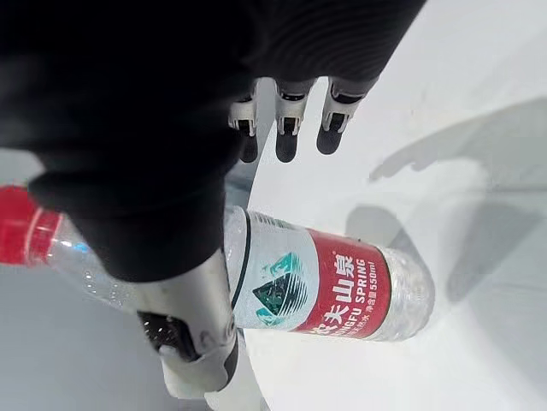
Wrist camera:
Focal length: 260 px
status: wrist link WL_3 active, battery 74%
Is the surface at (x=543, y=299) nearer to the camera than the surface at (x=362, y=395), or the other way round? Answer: surface at (x=543, y=299)
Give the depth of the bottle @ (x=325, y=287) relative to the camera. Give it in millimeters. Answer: 138
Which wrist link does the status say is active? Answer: The active wrist link is WL_3.
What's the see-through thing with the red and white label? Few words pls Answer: a plastic water bottle
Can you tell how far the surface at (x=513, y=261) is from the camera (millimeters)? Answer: 120
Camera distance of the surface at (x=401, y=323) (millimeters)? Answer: 153
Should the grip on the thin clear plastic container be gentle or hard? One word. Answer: Gentle
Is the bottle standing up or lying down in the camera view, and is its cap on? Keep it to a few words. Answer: lying sideways in view, cap on
